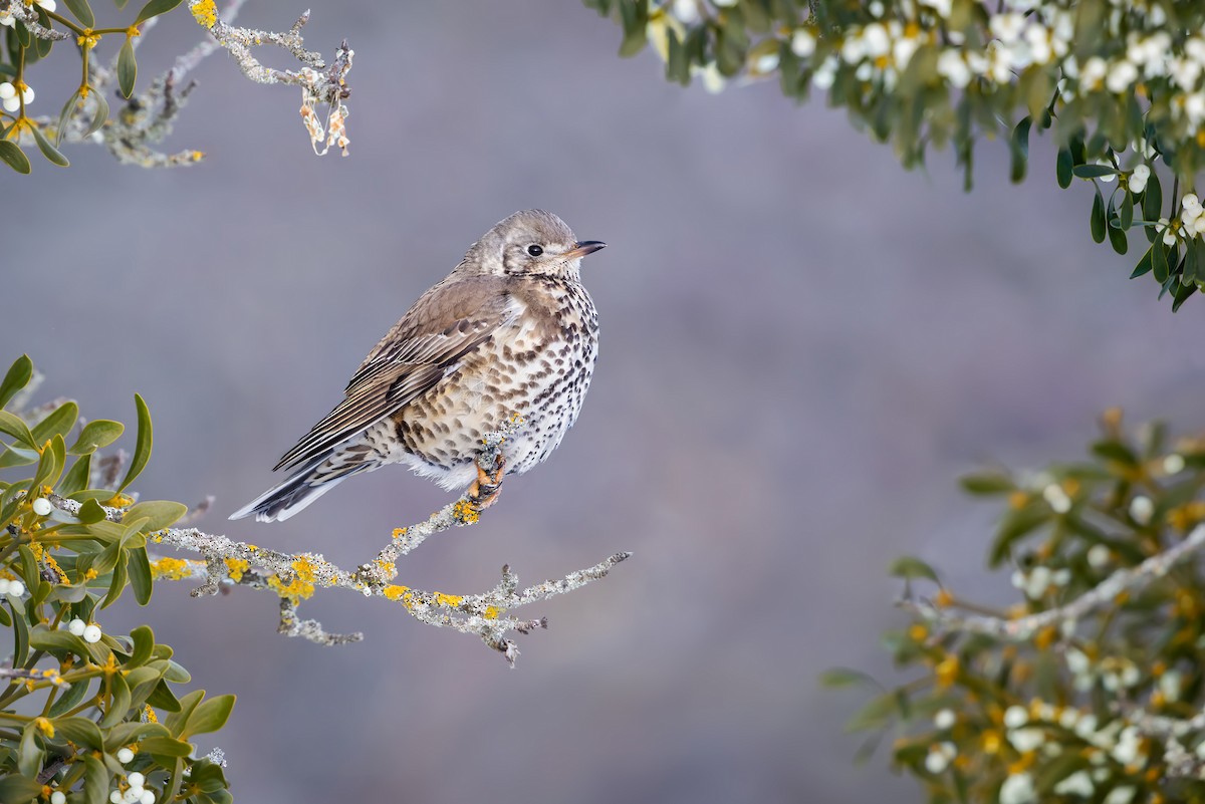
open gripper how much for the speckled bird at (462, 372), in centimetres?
9.9 centimetres

